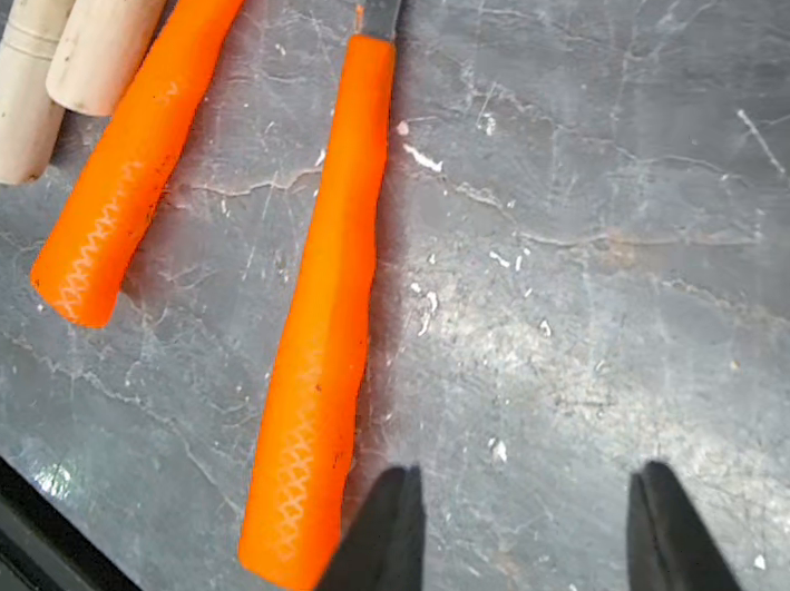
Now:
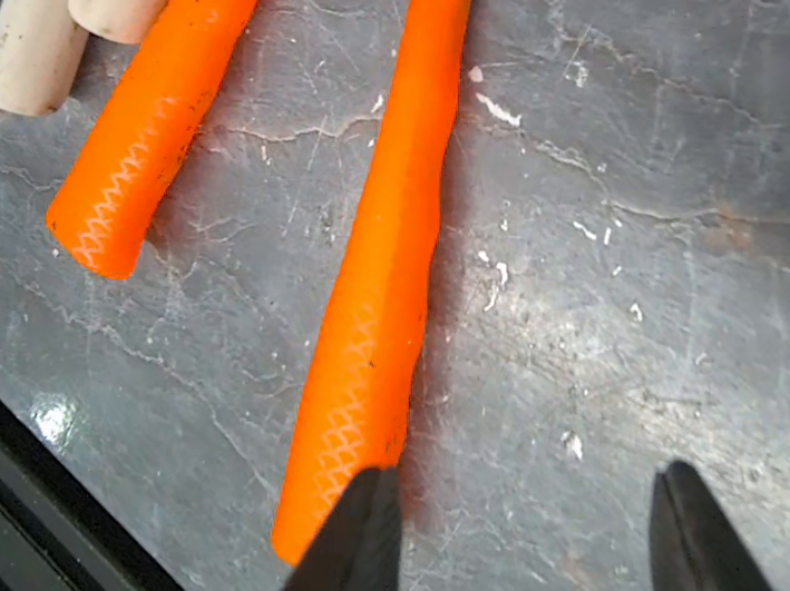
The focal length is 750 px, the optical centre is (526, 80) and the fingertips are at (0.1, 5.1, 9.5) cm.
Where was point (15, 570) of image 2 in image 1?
out of view
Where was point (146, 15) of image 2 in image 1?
[115, 90]
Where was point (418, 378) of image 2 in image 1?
[363, 400]
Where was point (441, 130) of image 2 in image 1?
[374, 179]
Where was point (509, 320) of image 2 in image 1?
[440, 342]
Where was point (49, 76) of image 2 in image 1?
[30, 148]
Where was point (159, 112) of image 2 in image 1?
[129, 176]
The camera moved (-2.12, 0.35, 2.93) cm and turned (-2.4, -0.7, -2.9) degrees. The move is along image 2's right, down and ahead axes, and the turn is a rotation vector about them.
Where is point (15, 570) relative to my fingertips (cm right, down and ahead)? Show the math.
Same point in image 1: out of view, so can't triangulate
Depth ≈ 25.6 cm
Right of the camera ≈ -17.5 cm
Down from the camera ≈ 15.7 cm
From the fingertips = (right, down, depth) − fingertips = (-17.5, 15.7, 25.6) − (0.1, 5.1, 9.5) = (-17.6, 10.6, 16.1) cm
Between the fingers? no
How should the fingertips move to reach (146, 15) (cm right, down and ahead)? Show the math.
Same point in image 1: (115, 90)
Lens distortion: small, but non-square pixels can throw off triangulation
Depth ≈ 21.2 cm
Right of the camera = (x − centre x) × depth ÷ focal length = (146 − 526) × 21.2 ÷ 750 = -10.7 cm
Down from the camera = (y − centre y) × depth ÷ focal length = (15 − 80) × 21.2 ÷ 750 = -1.8 cm
From the fingertips = (right, down, depth) − fingertips = (-10.7, -1.8, 21.2) − (0.1, 5.1, 9.5) = (-10.8, -6.9, 11.7) cm
Between the fingers? no
